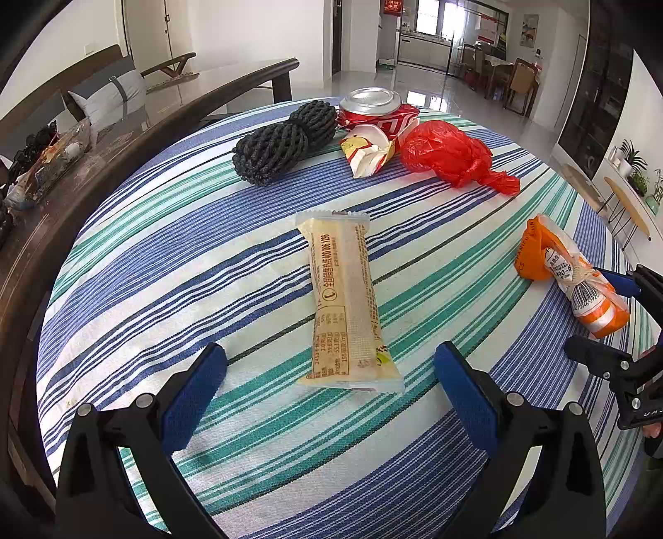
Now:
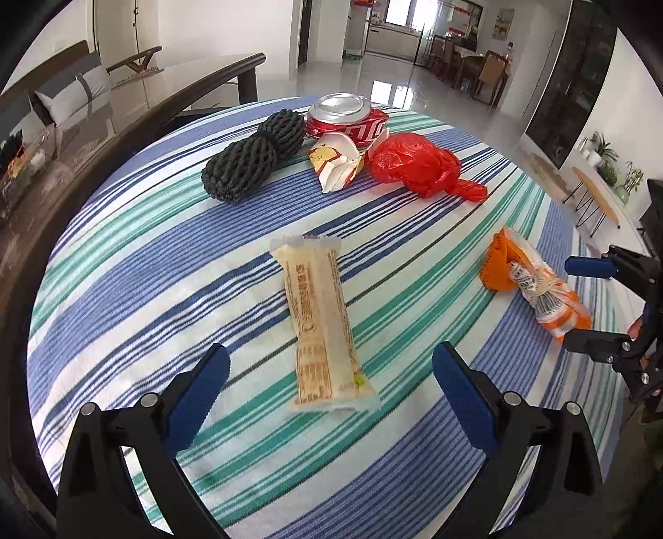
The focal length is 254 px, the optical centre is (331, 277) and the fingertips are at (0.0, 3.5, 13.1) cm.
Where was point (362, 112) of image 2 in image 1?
[393, 105]
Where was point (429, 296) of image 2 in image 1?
[461, 280]
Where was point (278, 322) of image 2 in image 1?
[299, 296]
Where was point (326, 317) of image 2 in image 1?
[350, 288]
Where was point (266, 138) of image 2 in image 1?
[297, 125]
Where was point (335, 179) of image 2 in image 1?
[366, 165]
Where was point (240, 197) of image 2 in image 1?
[270, 179]
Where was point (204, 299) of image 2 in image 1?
[225, 271]
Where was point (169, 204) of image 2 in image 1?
[200, 186]
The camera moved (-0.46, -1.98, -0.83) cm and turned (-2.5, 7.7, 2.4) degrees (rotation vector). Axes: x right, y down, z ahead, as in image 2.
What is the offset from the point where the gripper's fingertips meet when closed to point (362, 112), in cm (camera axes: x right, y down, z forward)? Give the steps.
In image 1: (393, 105)
Lens distortion: too large to triangulate
Depth ~ 21.4 cm
Right of the camera ~ 3.2 cm
Down from the camera ~ -16.5 cm
From the fingertips = (right, down, depth) - fingertips = (3.2, -16.5, 21.4) - (0.0, 3.5, 13.1) = (3.2, -20.0, 8.3) cm
Between the fingers? no
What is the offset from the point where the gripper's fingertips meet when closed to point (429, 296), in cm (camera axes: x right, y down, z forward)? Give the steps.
In image 1: (461, 280)
Lens distortion: small
With the camera's turn undone = (461, 280) rotated by (2.5, -7.7, -2.4) degrees = (420, 265)
Disparity in y = 265 - 296 = -31 px
Pixels from centre = 265 - 277 = -12 px
Depth = (focal length * move down - pixels from centre * move ahead) / disparity = (254 * (-1.98) - (-12) * (-0.83)) / (-31) = (-502.92 - 9.96) / (-31) = -512.88 / (-31) = 16.5 cm
Right of the camera ~ 6.8 cm
Down from the camera ~ 1.3 cm
From the fingertips = (right, down, depth) - fingertips = (6.8, 1.3, 16.5) - (0.0, 3.5, 13.1) = (6.8, -2.2, 3.4) cm
Between the fingers? no
